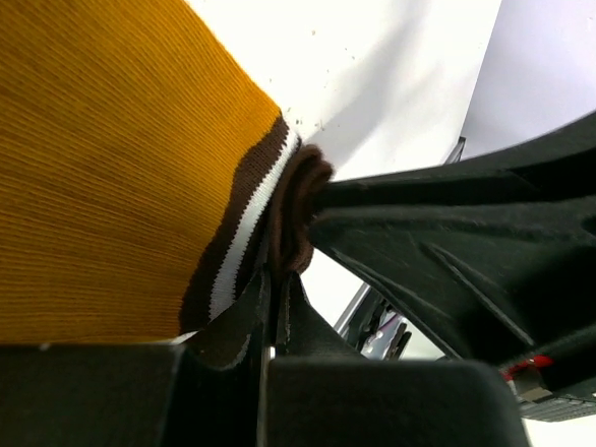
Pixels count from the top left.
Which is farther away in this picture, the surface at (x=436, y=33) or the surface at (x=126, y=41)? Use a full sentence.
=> For the surface at (x=436, y=33) versus the surface at (x=126, y=41), the deeper object is the surface at (x=436, y=33).
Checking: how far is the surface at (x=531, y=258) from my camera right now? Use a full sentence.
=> The camera is separated from the surface at (x=531, y=258) by 111 millimeters.
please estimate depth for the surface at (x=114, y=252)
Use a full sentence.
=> The surface at (x=114, y=252) sits 95 millimeters from the camera.
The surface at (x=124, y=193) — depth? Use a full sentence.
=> The surface at (x=124, y=193) has a depth from the camera of 90 millimeters.
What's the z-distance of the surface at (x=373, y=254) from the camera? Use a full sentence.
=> The surface at (x=373, y=254) sits 124 millimeters from the camera.
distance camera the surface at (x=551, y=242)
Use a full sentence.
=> The z-distance from the camera to the surface at (x=551, y=242) is 106 millimeters.
